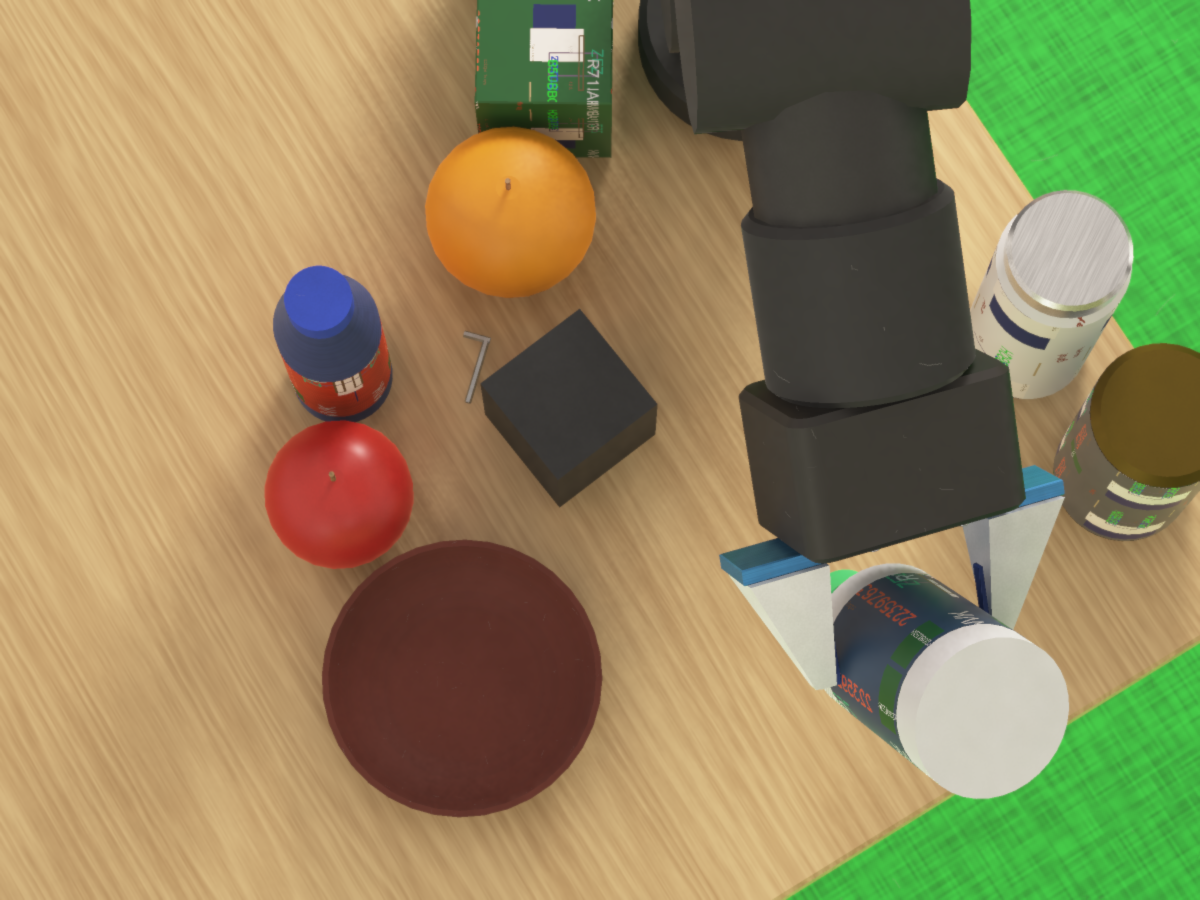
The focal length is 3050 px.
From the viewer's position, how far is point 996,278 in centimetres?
135.3

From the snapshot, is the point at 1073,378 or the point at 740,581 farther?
the point at 1073,378

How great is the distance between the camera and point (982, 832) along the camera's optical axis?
2.19 meters

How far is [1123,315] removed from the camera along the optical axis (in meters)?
2.28

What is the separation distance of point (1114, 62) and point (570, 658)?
106.0cm

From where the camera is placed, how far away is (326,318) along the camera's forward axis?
1.34 m

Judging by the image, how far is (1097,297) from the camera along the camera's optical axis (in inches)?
52.20

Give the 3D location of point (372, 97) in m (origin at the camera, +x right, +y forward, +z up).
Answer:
(-0.112, 1.507, 0.174)

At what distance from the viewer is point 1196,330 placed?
227.4cm

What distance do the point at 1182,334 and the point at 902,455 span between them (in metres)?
1.29

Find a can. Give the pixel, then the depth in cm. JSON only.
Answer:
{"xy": [1135, 445], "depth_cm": 134.0}

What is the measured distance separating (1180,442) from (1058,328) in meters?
0.07

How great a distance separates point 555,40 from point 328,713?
13.05 inches

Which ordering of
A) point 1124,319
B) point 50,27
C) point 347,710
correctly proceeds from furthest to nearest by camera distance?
point 1124,319 > point 50,27 > point 347,710

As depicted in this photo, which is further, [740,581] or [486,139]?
[486,139]

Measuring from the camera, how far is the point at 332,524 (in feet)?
4.58

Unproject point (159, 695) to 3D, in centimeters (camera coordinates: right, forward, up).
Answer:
(-20.7, 143.7, -11.6)

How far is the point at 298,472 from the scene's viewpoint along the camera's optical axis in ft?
4.59
